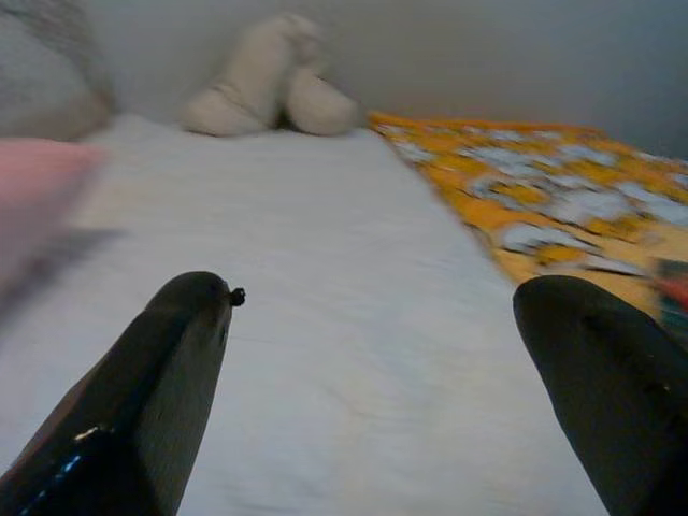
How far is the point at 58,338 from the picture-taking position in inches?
15.14

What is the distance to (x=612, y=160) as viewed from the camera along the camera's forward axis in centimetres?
106.6

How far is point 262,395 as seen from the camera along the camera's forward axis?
1.138ft

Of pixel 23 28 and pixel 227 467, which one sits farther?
pixel 23 28

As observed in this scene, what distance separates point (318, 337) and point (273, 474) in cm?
14.1

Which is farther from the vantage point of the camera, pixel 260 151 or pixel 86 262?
pixel 260 151

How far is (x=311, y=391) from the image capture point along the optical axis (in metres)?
0.354

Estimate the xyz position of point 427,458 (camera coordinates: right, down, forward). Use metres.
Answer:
(0.061, 0.147, 0.317)

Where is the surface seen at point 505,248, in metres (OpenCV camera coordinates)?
(0.226, -0.010, 0.605)

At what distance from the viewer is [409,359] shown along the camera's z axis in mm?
399

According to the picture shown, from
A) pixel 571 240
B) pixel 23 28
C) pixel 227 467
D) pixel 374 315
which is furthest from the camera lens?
pixel 23 28

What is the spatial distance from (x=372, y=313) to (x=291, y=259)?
0.473 feet

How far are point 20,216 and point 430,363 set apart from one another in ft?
1.320

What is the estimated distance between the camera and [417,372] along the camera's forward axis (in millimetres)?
385

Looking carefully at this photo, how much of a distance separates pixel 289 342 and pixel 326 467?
0.416 feet

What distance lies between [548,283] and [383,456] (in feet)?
0.857

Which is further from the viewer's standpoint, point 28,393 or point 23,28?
point 23,28

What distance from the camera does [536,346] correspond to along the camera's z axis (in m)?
0.096

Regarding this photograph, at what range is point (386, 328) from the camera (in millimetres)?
438

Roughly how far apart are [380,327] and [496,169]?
64.3 centimetres

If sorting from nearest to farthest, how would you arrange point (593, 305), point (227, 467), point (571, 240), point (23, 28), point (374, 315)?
point (593, 305)
point (227, 467)
point (374, 315)
point (571, 240)
point (23, 28)

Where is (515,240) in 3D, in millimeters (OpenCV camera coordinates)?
(248, -23, 627)

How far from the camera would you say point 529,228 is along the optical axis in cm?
66.5
